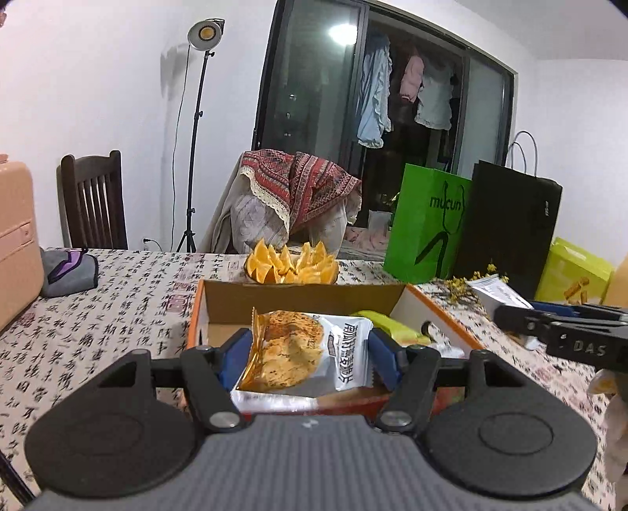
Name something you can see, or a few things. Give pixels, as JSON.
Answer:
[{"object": "green packet", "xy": [387, 324]}]

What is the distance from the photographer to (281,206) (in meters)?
1.133

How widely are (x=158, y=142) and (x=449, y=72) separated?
2.941 m

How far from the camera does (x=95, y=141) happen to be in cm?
75.3

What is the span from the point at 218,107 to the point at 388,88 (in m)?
1.706

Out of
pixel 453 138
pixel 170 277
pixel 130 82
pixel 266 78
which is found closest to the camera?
pixel 170 277

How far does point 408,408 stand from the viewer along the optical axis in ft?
0.207

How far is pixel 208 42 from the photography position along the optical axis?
3.891 ft

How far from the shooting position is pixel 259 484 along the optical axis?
40 millimetres

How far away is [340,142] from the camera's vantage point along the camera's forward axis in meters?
2.029

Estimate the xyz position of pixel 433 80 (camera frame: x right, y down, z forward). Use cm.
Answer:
(130.5, -194.0, 250.9)

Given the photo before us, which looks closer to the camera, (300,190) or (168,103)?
(300,190)

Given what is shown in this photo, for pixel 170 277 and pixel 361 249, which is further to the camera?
pixel 361 249

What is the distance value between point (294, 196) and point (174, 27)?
133.7 cm

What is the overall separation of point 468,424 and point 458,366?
0.040 metres

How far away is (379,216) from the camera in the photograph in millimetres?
3476

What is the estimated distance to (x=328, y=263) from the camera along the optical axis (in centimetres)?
58.5

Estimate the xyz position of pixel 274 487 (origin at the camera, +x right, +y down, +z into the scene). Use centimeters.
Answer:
(-0.6, 3.9, 4.0)
